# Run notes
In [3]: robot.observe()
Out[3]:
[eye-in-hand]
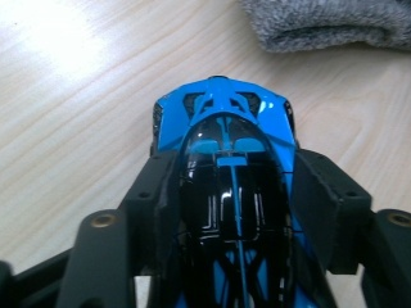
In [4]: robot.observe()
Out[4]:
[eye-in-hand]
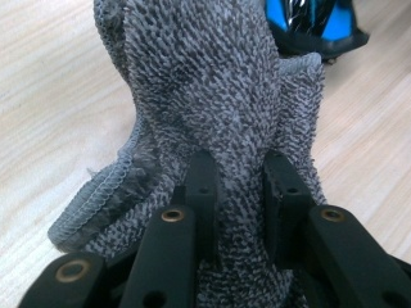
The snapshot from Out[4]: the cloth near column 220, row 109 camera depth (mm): 79
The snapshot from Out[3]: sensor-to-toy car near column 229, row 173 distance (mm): 92
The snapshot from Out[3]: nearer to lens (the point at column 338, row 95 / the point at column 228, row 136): point at column 228, row 136
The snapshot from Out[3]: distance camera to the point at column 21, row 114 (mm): 157
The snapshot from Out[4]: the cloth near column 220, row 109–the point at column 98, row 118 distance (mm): 105
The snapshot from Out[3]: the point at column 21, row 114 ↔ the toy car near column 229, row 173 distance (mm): 132
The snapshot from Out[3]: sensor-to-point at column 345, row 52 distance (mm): 190
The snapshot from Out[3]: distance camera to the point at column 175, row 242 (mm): 85
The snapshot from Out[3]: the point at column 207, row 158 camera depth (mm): 97
